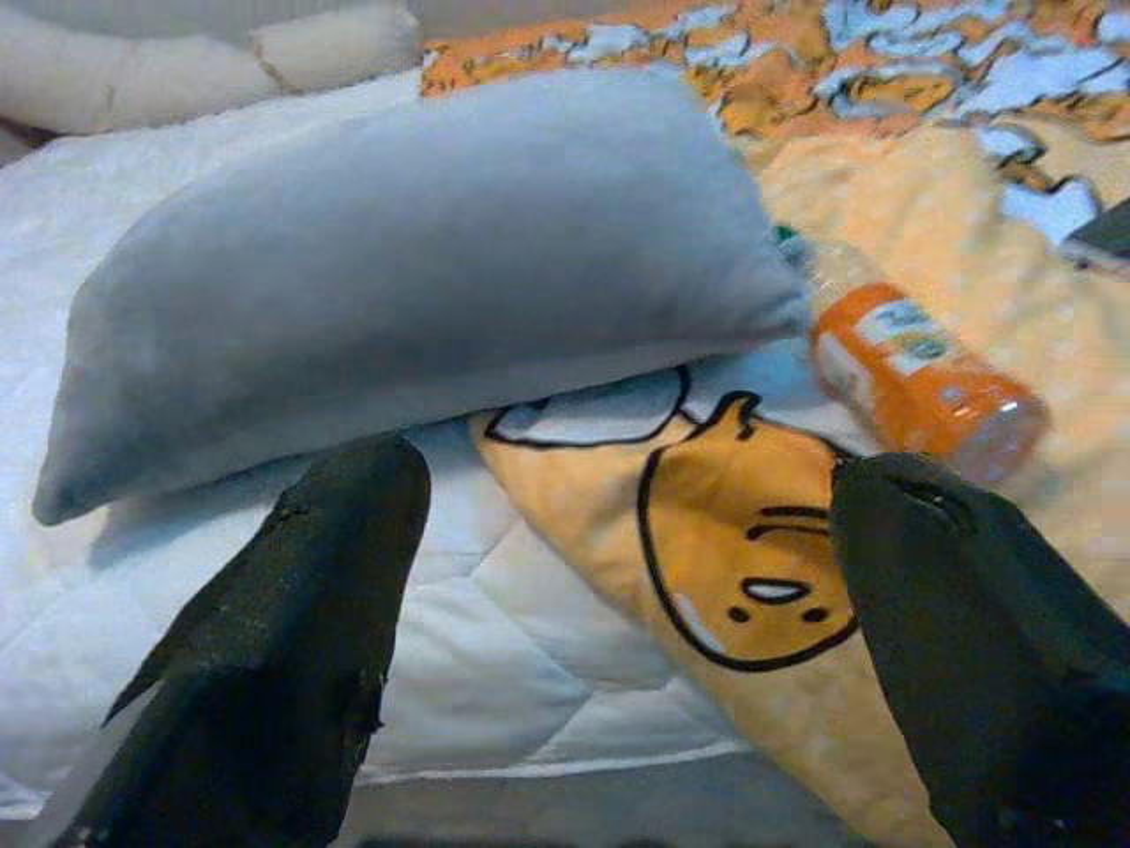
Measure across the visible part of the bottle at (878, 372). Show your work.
Physical size ≈ 5.1 cm
Endpoints: (852, 405), (926, 313)
Size in pixels = √((926 - 852)² + (405 - 313)²) = 118 px
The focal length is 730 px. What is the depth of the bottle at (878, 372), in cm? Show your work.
Depth = focal length × physical size / size in pixels = 730 × 5.1 / 118 = 31.6 cm
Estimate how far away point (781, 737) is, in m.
0.355
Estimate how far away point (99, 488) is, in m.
0.381
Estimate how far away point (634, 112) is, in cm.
37.0
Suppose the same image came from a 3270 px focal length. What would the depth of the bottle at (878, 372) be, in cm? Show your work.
Depth = focal length × physical size / size in pixels = 3270 × 5.1 / 118 = 141.3 cm
